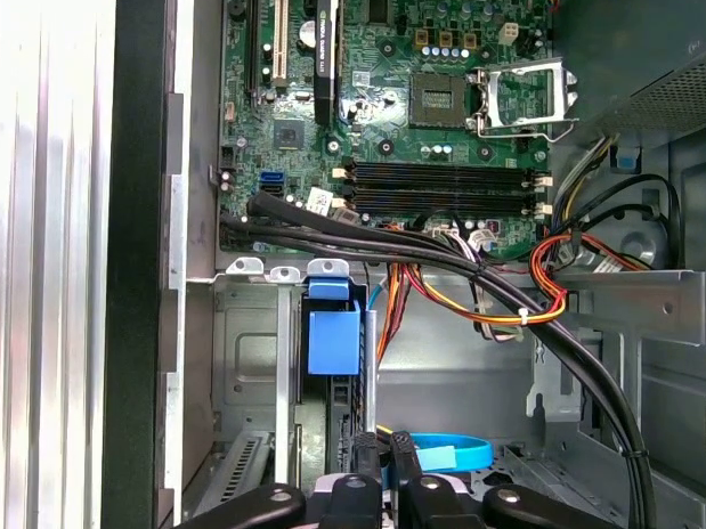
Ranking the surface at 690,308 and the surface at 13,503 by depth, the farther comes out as the surface at 13,503.
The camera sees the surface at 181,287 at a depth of 17.4cm.
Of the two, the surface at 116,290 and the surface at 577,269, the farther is the surface at 577,269.
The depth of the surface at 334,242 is 25.8cm.
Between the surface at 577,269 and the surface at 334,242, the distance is 17.5cm.
